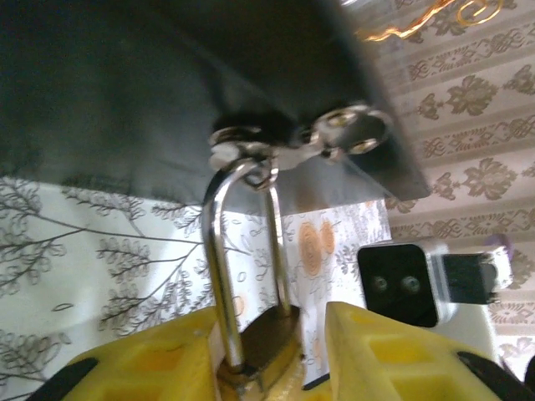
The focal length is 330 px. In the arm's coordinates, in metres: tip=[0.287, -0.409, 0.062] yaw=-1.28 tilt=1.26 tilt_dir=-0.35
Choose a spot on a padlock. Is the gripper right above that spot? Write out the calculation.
Padlock: at (259, 355)
Going straight down, the gripper lands at: (276, 320)
Offset right in the image ~ -0.015 m
Offset up in the image ~ -0.009 m
Image right, in the arm's axes = (cos(yaw), sin(yaw)) = (cos(-1.28), sin(-1.28)) = (0.287, -0.958)
Image up, in the arm's axes = (-sin(yaw), cos(yaw)) = (0.958, 0.287)
Move = offset right * image right + offset up * image up = -0.015 * (0.287, -0.958) + (-0.009) * (0.958, 0.287) = (-0.013, 0.012) m
New position = tip + move = (0.287, -0.409) + (-0.013, 0.012) = (0.274, -0.397) m
Length of the move = sqrt((-0.013)**2 + 0.012**2) = 0.018 m
Lined up (within 0.02 m)? 0.018 < 0.02, so yes
